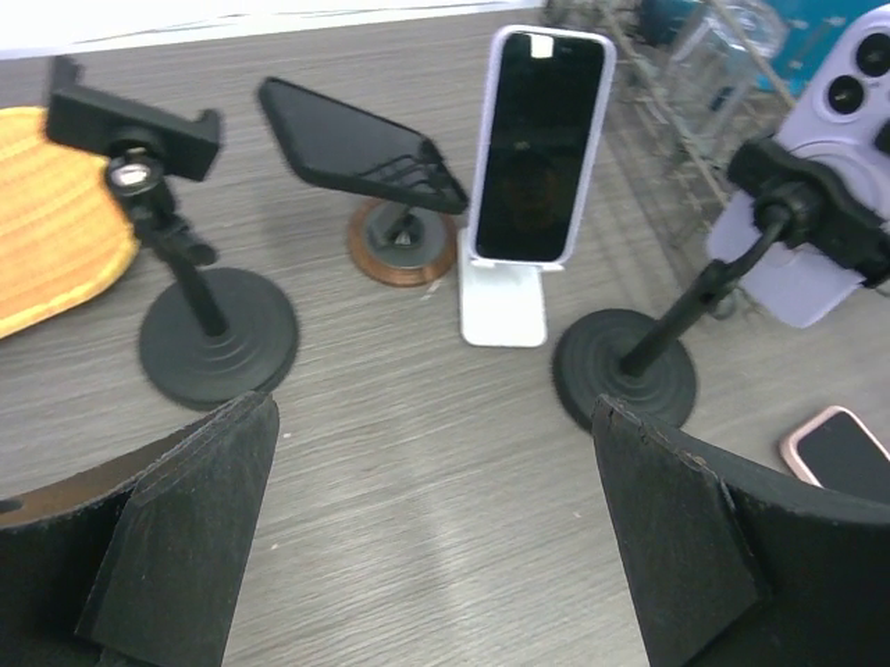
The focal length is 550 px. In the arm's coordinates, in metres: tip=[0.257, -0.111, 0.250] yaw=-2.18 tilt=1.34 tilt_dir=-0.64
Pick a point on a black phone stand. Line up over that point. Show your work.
Black phone stand: at (220, 332)
Going straight down, the gripper lands at: (398, 524)
Error right in the picture ≈ -0.128 m
Error up in the picture ≈ 0.123 m
Picture right, in the arm's axes = (cos(yaw), sin(yaw)) = (cos(-2.18), sin(-2.18)) = (-0.572, -0.820)
Picture up, in the arm's axes = (-sin(yaw), cos(yaw)) = (0.820, -0.572)
Move = error right · picture right + error up · picture up = -0.128 · (-0.572, -0.820) + 0.123 · (0.820, -0.572) = (0.174, 0.035) m
Goal = tip + move = (0.257, -0.111) + (0.174, 0.035) = (0.431, -0.076) m
Length of the move = √(0.174² + 0.035²) = 0.177 m
Lined up before the move (within 0.02 m)? 0.177 ≥ 0.02, so no
